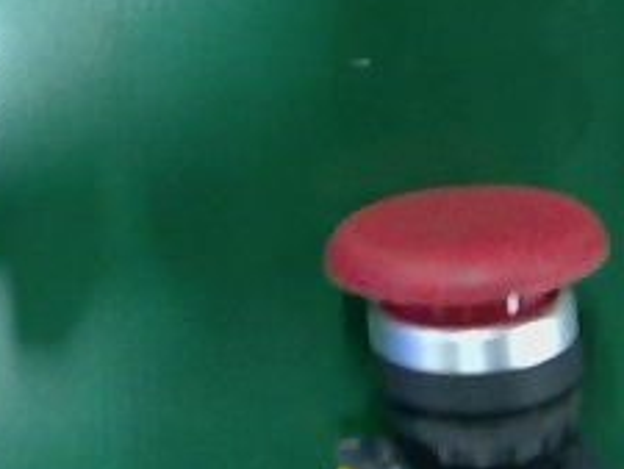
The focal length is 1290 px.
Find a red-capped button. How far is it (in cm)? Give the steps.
Position in the image: (439, 256)
Edge pixels: (325, 256), (605, 256)
Apparent size = 605 − 325 = 280 px
True size ≈ 4.3 cm
Depth = focal length × true size ÷ apparent size = 1290 × 4.3 ÷ 280 = 19.8 cm
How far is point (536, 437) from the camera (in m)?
0.197
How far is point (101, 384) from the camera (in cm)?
20.1
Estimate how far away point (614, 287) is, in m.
0.200
